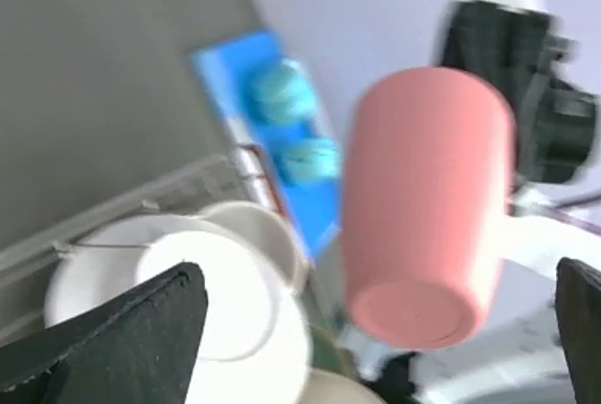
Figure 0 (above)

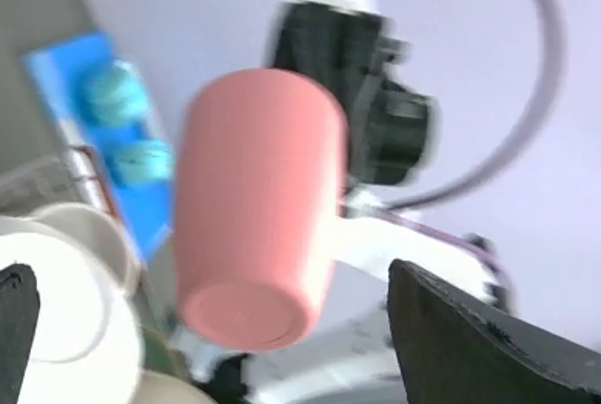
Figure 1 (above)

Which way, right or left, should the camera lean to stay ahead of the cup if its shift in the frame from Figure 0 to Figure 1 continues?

left

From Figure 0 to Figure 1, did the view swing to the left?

no

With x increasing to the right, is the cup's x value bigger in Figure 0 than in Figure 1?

yes

